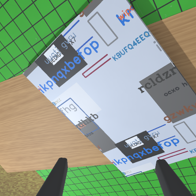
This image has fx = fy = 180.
the book at 124,89 horizontal offset from tool tip ... right 2.1 centimeters
tool tip to the book at 124,89 along axis ... 9.5 centimeters
vertical error from the tool axis to the book at 124,89, wrist view ... up 2.7 centimeters
